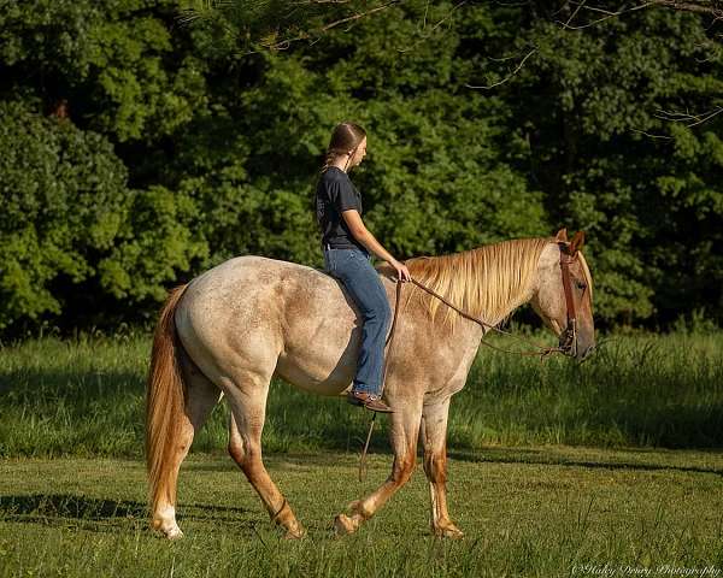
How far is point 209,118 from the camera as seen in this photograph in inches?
1919

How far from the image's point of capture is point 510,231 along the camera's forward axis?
50781 mm

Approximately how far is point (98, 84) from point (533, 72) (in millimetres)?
9014

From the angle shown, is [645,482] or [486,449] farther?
[486,449]

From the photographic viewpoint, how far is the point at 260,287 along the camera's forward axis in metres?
16.4

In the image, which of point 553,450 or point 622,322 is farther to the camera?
point 622,322

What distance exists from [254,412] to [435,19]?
33.2 meters

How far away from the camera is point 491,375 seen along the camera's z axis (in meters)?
30.9

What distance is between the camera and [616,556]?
13797 mm

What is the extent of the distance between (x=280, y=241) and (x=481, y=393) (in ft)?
61.5

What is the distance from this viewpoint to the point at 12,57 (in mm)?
43031

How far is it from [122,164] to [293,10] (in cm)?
2662

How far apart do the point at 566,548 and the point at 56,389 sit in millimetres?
14904

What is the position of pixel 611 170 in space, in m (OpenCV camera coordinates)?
(4.87, -2.31, 52.87)

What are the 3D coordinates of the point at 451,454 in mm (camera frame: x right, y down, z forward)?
(845, 1560, 25547)

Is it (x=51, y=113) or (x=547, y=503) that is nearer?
(x=547, y=503)

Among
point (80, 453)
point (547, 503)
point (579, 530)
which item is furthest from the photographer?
point (80, 453)

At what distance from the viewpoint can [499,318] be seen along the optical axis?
17391mm

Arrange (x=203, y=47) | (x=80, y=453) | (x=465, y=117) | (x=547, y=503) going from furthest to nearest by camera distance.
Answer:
(x=465, y=117), (x=203, y=47), (x=80, y=453), (x=547, y=503)

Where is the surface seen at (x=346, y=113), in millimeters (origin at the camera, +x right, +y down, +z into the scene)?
(-263, -3057, 47312)

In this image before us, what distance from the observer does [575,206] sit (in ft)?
172

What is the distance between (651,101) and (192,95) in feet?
27.3

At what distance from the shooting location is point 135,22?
48.1m
